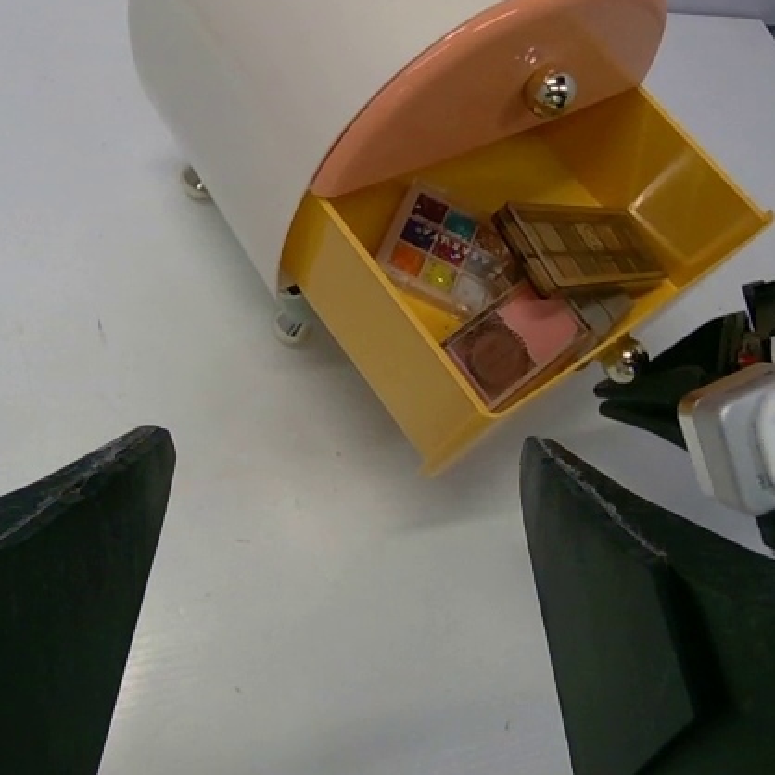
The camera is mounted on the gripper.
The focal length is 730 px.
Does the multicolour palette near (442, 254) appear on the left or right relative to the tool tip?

right

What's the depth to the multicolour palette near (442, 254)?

around 0.394 meters

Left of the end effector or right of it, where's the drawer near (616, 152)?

right

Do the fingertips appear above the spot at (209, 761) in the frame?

yes

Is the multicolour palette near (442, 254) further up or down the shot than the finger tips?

up

